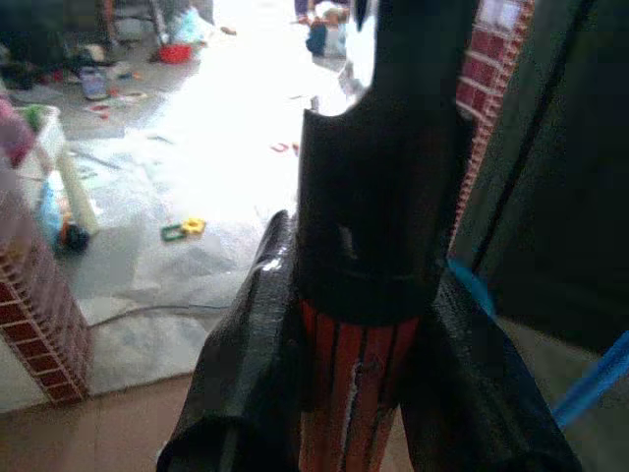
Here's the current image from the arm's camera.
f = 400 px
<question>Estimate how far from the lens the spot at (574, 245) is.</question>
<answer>About 89 centimetres</answer>
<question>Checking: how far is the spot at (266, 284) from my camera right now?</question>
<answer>About 7 centimetres</answer>
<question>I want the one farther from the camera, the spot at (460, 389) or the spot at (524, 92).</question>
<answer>The spot at (524, 92)</answer>
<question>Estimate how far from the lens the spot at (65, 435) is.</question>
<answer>About 80 centimetres</answer>
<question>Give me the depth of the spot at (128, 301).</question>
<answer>About 107 centimetres</answer>
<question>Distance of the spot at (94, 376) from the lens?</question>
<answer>About 90 centimetres</answer>
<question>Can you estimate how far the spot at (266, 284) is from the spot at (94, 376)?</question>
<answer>About 102 centimetres</answer>
